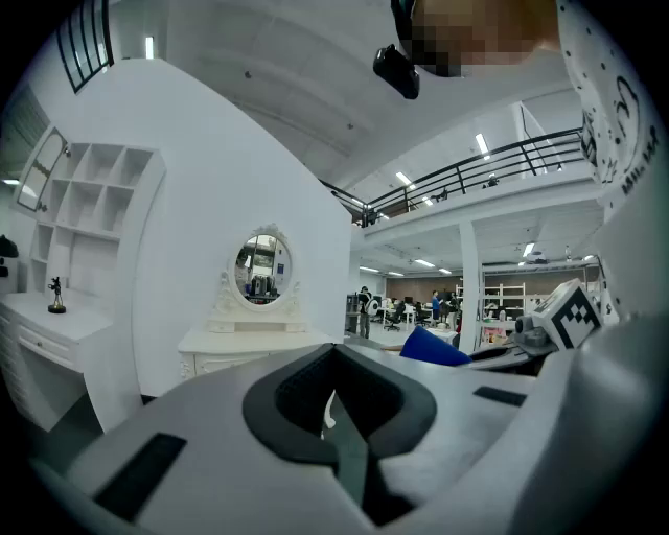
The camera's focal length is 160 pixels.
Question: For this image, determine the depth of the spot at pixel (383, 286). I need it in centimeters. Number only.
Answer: 601.6

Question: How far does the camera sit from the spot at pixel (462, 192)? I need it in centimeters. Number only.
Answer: 234.5

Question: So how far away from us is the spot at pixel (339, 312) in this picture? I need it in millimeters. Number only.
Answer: 1631

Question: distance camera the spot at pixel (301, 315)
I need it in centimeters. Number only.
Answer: 135.4

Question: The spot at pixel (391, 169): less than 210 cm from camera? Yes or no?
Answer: No.

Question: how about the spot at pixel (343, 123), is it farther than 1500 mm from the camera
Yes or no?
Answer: Yes.

